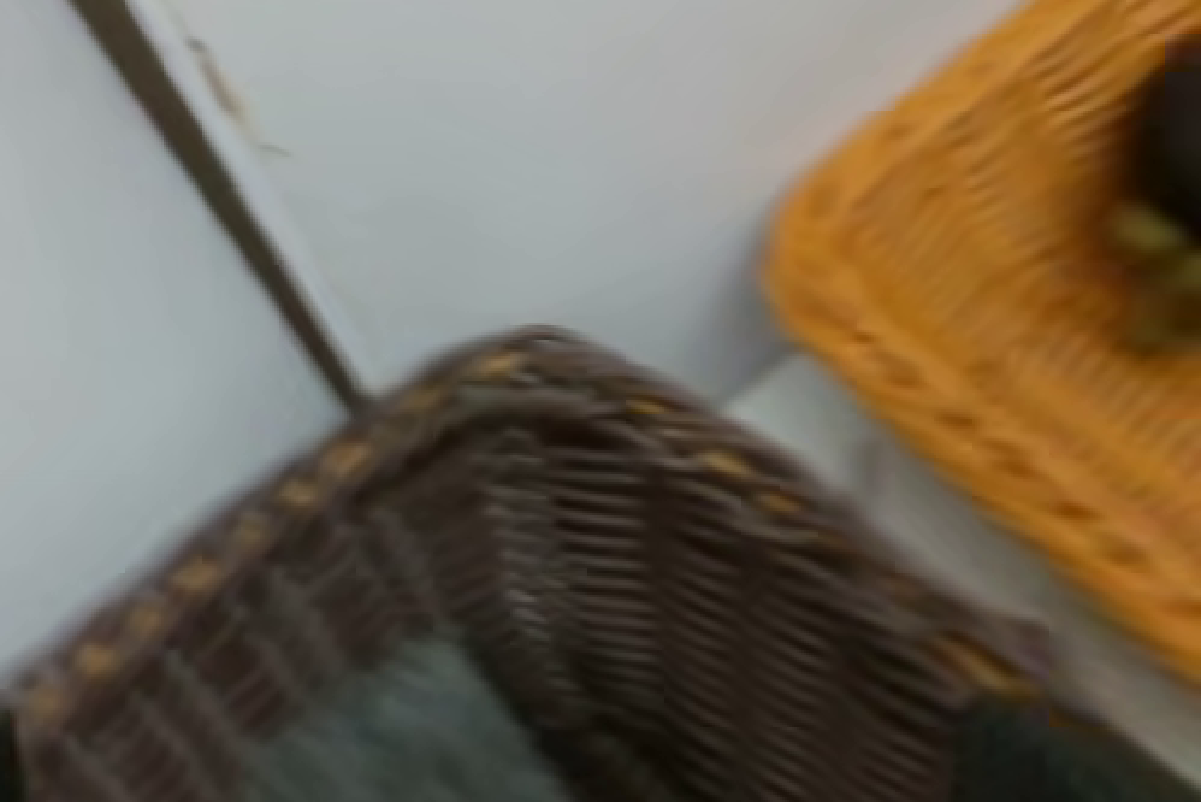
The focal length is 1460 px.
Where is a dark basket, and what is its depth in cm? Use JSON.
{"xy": [747, 687], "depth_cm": 27.9}
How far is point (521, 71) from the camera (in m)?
0.277
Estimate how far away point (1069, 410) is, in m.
0.348
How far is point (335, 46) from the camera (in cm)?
24.7
